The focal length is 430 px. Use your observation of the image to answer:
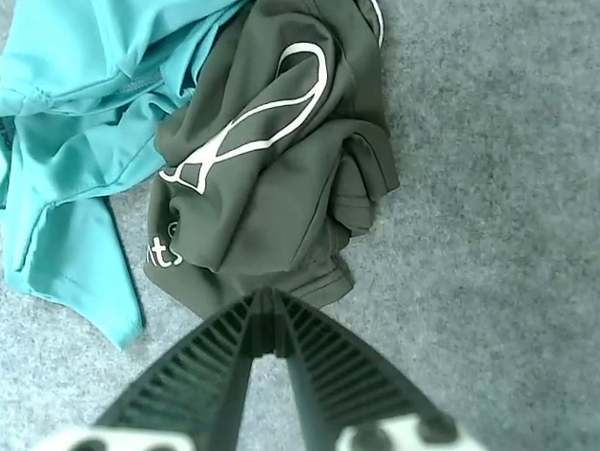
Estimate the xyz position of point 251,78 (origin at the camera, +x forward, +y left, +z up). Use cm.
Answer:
(20.3, 2.3, 6.9)

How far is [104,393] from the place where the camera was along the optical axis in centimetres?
26.0

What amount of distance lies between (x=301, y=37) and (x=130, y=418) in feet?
0.583

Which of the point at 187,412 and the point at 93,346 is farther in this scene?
the point at 93,346

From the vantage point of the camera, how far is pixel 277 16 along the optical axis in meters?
0.202

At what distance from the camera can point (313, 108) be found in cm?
19.7

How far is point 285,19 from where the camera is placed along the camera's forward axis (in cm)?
20.1

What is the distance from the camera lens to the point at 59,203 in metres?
0.218

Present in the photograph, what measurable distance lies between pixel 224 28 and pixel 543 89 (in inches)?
6.56

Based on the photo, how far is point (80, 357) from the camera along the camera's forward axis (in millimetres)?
256

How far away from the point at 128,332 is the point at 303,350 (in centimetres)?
16.8

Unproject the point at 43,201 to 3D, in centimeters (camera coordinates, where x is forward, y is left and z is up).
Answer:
(21.5, 12.8, 1.2)

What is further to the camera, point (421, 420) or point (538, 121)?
point (538, 121)

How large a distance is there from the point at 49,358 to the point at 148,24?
197 mm

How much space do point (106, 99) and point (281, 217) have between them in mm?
112

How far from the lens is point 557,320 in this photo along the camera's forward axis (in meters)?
0.256

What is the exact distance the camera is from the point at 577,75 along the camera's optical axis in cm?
22.8

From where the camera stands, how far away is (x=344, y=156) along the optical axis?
0.685ft

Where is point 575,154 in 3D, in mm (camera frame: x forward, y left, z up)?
(236, -148, 38)

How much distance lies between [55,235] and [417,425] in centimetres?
21.6
